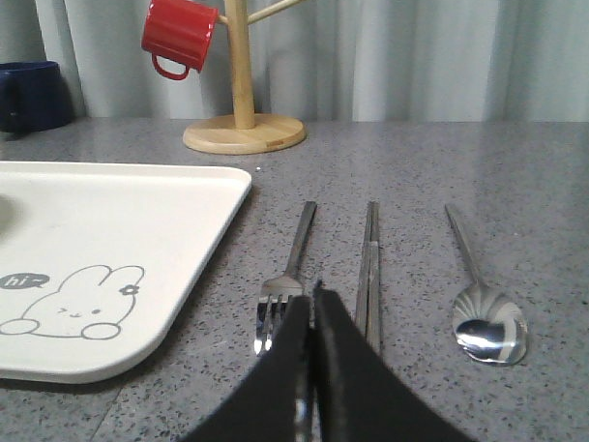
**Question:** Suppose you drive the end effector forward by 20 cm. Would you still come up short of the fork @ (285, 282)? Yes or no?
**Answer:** No

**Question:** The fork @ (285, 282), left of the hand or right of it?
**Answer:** Left

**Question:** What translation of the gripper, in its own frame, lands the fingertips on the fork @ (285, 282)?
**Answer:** Left by 1.6 cm, down by 6.8 cm and forward by 13.8 cm

